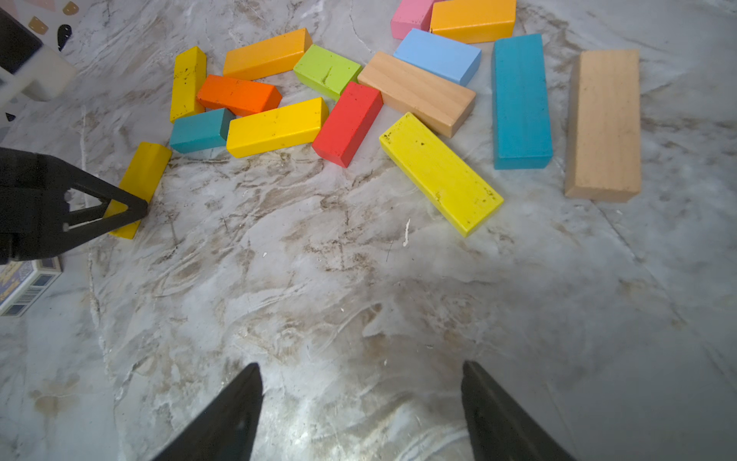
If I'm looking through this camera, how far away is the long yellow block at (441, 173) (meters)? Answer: 0.167 meters
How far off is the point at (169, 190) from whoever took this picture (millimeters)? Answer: 252 millimeters
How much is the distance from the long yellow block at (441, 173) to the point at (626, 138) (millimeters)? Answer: 99 millimeters
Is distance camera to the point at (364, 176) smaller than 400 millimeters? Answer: yes
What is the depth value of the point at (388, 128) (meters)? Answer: 0.205 meters
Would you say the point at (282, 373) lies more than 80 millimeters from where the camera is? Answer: yes
